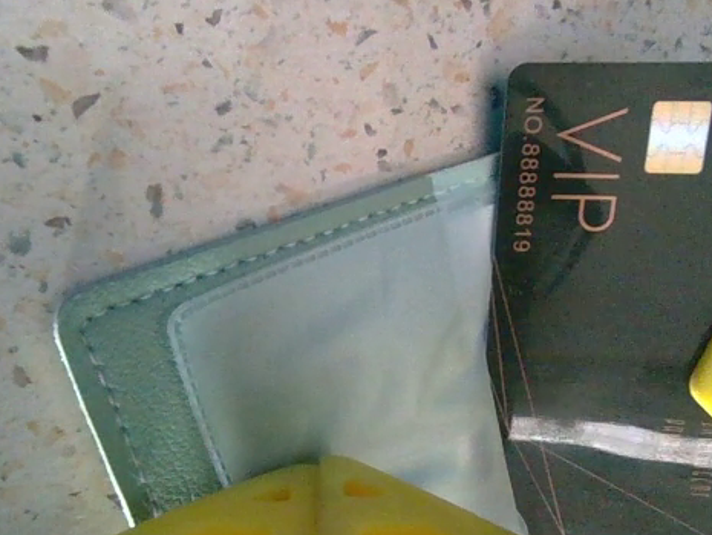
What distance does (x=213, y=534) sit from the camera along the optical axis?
6.8 centimetres

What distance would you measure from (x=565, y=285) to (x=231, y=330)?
5.6 centimetres

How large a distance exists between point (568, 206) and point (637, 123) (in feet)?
0.051

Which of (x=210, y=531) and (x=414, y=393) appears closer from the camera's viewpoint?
(x=210, y=531)

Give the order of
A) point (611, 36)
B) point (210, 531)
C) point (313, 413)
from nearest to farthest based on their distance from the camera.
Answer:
point (210, 531)
point (313, 413)
point (611, 36)

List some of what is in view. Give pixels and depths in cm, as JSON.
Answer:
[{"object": "card holder", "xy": [123, 380], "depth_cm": 7.7}, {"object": "table", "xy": [123, 89], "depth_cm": 7.1}]

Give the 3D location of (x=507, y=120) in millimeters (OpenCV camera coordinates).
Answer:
(24, -23, 97)

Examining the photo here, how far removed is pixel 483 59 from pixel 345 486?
0.229ft

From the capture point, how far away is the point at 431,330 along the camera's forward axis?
0.332 ft

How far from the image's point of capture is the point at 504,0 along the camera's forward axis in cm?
9.9

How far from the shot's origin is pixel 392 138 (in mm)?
93

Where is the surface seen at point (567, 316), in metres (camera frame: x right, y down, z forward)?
(0.035, 0.008, 0.103)

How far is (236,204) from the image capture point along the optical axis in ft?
0.267

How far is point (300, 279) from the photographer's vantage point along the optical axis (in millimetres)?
87

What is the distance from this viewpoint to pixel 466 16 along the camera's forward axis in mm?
96

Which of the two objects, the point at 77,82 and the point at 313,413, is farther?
the point at 313,413

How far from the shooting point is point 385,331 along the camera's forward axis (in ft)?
0.318

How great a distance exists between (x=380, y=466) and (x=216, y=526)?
38 millimetres
